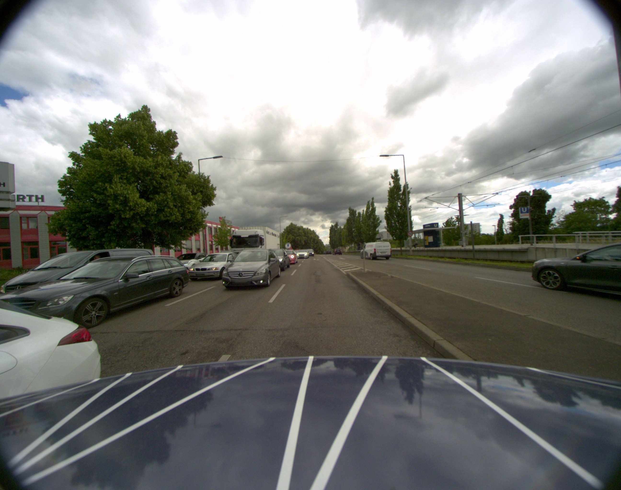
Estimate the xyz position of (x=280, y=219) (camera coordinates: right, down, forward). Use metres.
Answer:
(-8.89, -8.02, 62.66)

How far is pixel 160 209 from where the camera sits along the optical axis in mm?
14303

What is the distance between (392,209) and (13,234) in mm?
42989

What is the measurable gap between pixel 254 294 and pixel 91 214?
40.7ft

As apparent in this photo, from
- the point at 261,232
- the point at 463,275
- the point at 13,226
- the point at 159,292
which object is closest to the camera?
the point at 159,292

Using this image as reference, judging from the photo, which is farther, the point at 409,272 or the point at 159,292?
the point at 409,272

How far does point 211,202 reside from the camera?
18459 millimetres

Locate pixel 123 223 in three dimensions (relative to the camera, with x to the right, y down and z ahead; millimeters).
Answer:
(-11025, -1384, 12758)

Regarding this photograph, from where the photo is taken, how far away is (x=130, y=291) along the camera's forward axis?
18.4 ft

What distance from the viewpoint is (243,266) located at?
28.6 ft

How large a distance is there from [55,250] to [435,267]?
40545 mm

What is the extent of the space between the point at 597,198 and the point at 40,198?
104 metres

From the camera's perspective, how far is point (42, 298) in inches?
169

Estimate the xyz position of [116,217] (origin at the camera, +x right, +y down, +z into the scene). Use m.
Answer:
(-11.40, -1.76, 12.71)

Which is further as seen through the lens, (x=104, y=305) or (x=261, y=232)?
(x=261, y=232)

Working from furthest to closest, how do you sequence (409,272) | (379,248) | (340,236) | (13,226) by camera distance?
1. (340,236)
2. (13,226)
3. (379,248)
4. (409,272)

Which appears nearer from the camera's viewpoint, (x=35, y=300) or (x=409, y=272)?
(x=35, y=300)

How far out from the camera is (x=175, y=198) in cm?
1462

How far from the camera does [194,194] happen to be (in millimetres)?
17813

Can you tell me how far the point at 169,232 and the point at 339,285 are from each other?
45.1 ft

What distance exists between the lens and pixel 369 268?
592 inches

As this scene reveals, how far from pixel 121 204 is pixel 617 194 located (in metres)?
55.3

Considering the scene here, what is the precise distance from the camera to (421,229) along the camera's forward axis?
31.0 metres
